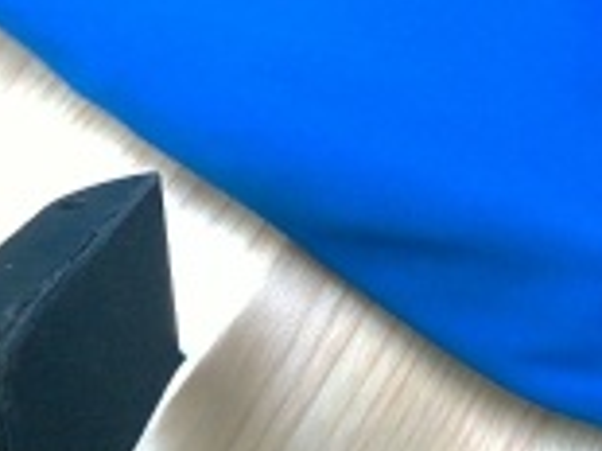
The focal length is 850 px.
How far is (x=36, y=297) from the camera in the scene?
0.069m

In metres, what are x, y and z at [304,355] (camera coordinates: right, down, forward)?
(0.001, 0.016, 0.107)

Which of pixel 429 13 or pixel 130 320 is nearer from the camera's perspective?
pixel 130 320

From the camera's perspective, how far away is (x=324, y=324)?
109mm

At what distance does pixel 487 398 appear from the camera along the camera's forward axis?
0.334 feet

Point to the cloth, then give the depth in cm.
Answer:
[541, 68], 9.8 cm

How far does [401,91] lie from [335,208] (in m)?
0.016

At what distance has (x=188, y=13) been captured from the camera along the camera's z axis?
0.360 feet

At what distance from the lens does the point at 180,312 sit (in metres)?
0.113

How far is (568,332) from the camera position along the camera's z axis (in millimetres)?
89

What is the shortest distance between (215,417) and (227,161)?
1.23 inches

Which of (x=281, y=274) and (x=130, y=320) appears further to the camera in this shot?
(x=281, y=274)

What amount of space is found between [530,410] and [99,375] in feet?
0.168

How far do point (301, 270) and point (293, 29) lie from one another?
0.031 meters

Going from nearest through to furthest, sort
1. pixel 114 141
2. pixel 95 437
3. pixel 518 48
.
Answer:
1. pixel 95 437
2. pixel 518 48
3. pixel 114 141

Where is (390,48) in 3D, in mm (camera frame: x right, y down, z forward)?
(11, -22, 103)

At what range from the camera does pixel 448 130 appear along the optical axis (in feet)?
0.321

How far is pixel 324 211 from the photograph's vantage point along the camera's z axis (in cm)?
9.9
